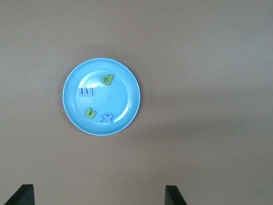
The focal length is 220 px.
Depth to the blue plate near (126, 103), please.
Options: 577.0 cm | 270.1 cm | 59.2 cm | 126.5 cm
59.2 cm
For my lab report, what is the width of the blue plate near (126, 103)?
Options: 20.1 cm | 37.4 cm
20.1 cm
